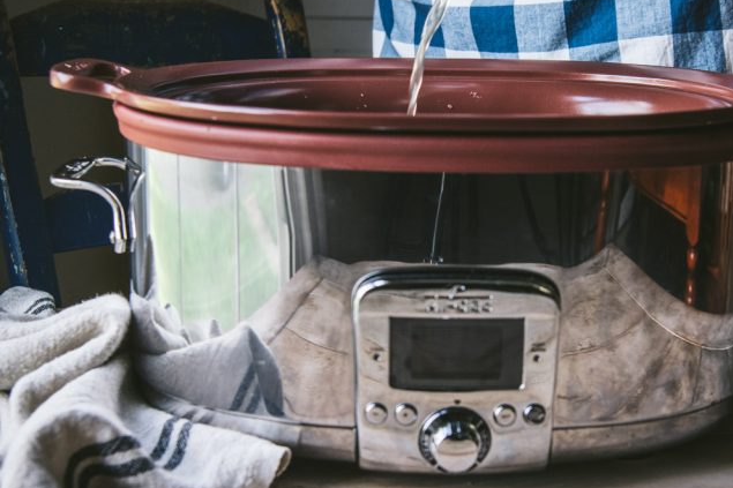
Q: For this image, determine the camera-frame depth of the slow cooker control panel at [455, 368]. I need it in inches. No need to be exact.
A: Close to 30 in.
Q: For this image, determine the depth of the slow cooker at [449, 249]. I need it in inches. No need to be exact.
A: Close to 29 in.
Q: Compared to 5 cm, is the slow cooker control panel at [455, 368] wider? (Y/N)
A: Y
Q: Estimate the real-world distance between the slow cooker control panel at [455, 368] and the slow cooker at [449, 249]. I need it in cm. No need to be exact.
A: Somewhere around 7 cm.
